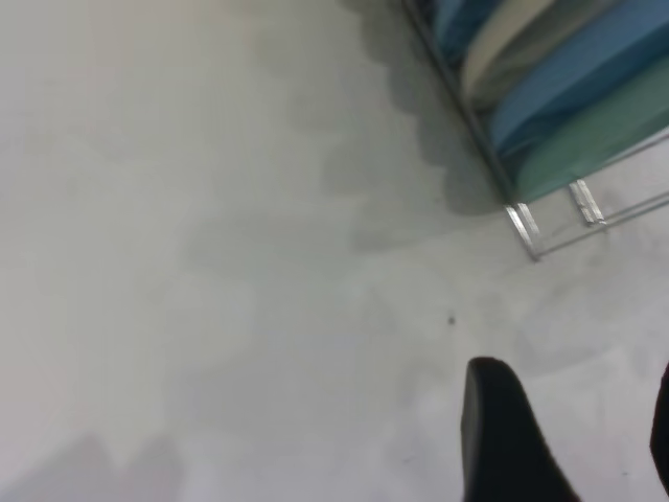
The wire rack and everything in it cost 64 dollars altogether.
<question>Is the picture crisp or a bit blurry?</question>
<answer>The picture is somewhat soft and blurry, with little fine detail.</answer>
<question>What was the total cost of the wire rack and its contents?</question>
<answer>64 dollars</answer>
<question>Which is farther away in this picture, the rack near 538,235 or the spot near 596,137? Use a full sentence.</question>
<answer>Comparing the spot near 596,137 and the rack near 538,235, the more distant object is the rack.</answer>
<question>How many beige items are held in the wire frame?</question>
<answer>One</answer>
<question>Of the surface at 604,405 and the surface at 48,61, which is a longer way from the camera? Use a full sentence.</question>
<answer>Given the surface at 604,405 and the surface at 48,61, the farther one from the lens is the surface at 604,405.</answer>
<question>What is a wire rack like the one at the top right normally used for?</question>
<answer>Holding dishes upright</answer>
